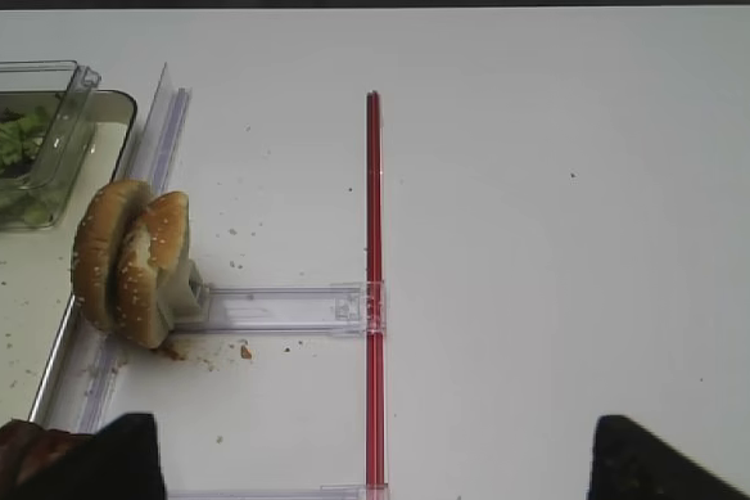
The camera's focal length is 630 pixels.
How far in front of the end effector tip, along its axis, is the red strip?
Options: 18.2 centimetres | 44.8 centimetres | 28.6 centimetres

18.2 centimetres

